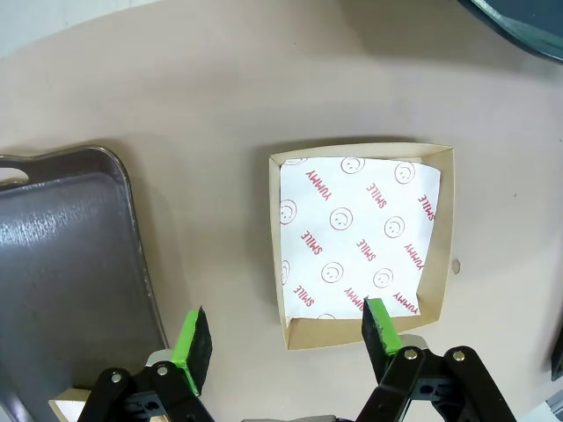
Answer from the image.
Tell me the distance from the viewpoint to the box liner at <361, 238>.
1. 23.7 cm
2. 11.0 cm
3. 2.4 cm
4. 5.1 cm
1.
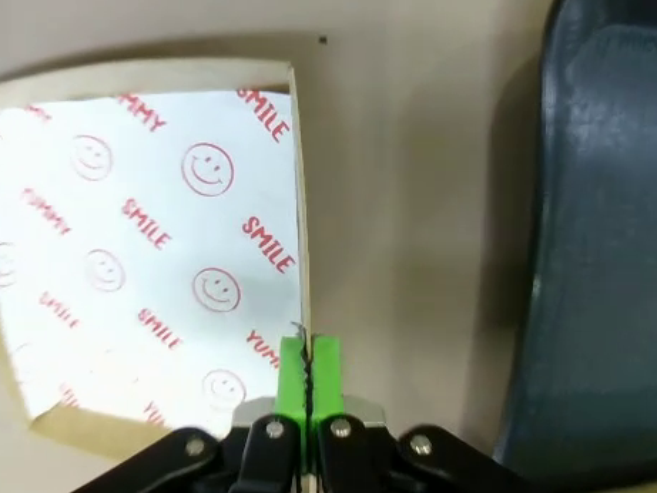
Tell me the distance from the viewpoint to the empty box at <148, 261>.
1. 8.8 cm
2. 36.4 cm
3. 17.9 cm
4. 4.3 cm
3.
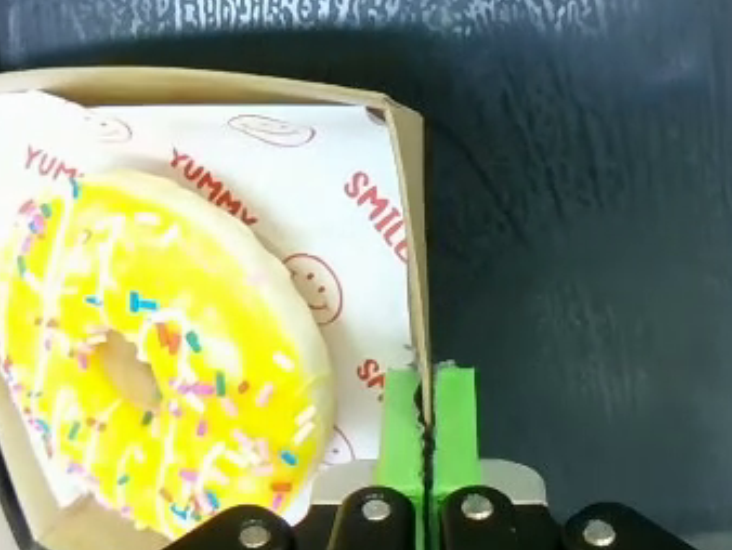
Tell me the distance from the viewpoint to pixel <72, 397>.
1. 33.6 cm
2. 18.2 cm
2.
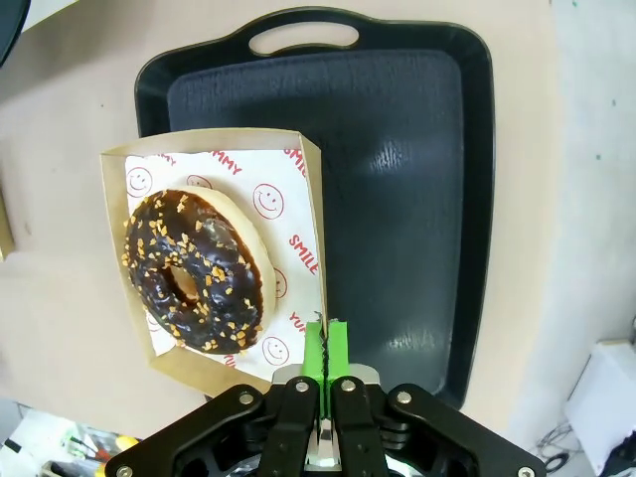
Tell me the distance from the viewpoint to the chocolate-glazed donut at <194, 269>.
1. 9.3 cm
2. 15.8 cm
2.
